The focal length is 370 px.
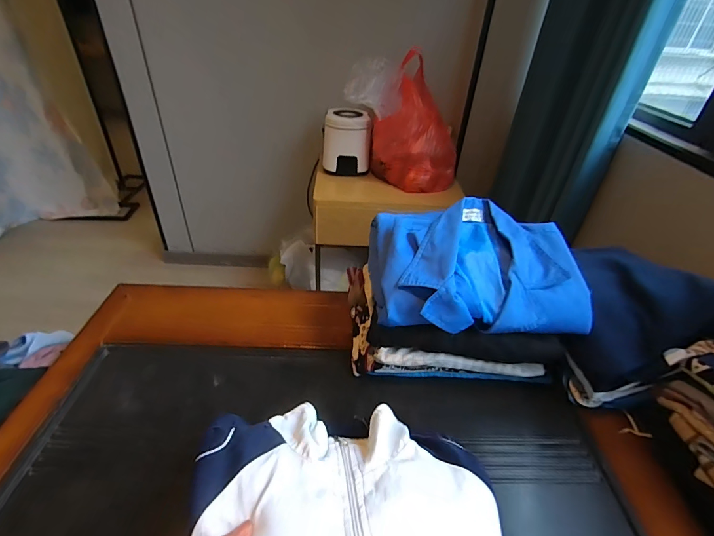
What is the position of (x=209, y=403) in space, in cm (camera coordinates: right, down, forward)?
(-23.2, 21.4, 57.5)

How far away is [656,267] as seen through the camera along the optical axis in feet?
1.962

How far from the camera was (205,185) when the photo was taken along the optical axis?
1.914 meters

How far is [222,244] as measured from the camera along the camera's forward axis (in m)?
2.047

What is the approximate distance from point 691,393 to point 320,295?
62.9cm

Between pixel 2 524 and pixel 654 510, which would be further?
pixel 654 510

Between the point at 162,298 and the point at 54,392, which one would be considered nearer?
the point at 54,392

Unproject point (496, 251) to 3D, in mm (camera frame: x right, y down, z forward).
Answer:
(213, -26, 560)

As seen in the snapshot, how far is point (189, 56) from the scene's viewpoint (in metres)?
1.611

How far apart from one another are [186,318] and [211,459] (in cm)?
43.4

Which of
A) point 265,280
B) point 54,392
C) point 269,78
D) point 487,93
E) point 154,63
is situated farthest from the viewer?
point 265,280

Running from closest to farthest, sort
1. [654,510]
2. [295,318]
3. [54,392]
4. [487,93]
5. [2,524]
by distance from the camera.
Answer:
[2,524] → [654,510] → [54,392] → [295,318] → [487,93]

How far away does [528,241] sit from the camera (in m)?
0.588

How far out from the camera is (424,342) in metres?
0.556

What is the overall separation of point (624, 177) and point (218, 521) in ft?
4.127

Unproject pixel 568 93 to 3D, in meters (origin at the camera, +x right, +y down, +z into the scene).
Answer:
(0.613, -0.505, 1.056)

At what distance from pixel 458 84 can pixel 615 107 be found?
761 millimetres

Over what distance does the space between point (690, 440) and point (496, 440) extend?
0.250 metres

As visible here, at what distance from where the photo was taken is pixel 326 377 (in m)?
0.624

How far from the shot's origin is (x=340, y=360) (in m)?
0.652

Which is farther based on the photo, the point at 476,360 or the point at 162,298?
the point at 162,298

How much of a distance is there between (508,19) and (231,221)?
1.542 meters

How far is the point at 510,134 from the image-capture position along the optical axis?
1.445 meters
